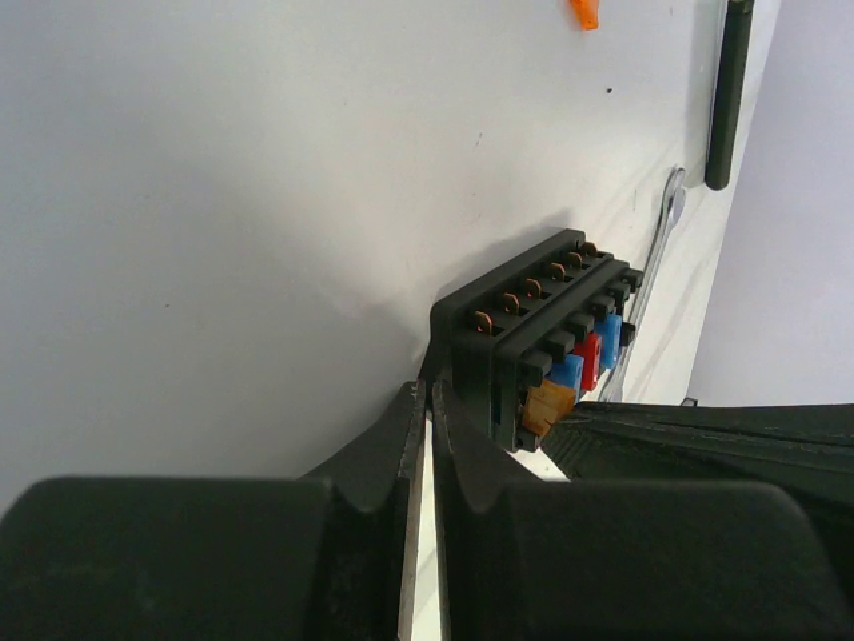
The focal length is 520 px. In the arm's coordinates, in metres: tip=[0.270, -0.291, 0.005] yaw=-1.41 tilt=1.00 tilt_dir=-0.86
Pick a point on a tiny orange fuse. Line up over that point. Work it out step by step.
Tiny orange fuse: at (589, 26)
Spot straight below the gripper: (405, 385)
Error right in the image ≈ 0.100 m
Error up in the image ≈ 0.097 m
Image right, in the arm's axes = (cos(yaw), sin(yaw)) = (cos(-1.41), sin(-1.41)) = (0.160, -0.987)
Image up, in the arm's axes = (-sin(yaw), cos(yaw)) = (0.987, 0.160)
Move = error right × image right + error up × image up = 0.100 × (0.160, -0.987) + 0.097 × (0.987, 0.160) = (0.112, -0.083) m
Target = tip + move = (0.270, -0.291) + (0.112, -0.083) = (0.382, -0.374) m
Distance to move = √(0.112² + (-0.083)²) = 0.139 m
Lined up before the move (within 0.02 m)? 0.139 ≥ 0.02, so no
